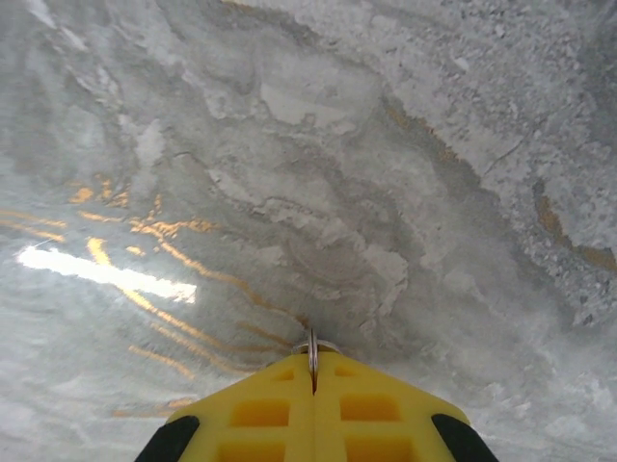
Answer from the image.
As far as I can tell, the spot at pixel (31, 317) is 9.2 centimeters from the camera.
As far as I can tell, the spot at pixel (67, 266) is 8.8 centimeters from the camera.
As far as I can tell, the spot at pixel (7, 254) is 8.7 centimeters from the camera.
As far as I can tell, the spot at pixel (248, 302) is 9.3 centimeters from the camera.
As far as I can tell, the spot at pixel (542, 59) is 7.8 centimeters from the camera.
As far as I can tell, the spot at pixel (359, 139) is 8.2 centimeters from the camera.
The depth of the spot at pixel (111, 283) is 9.0 centimeters.
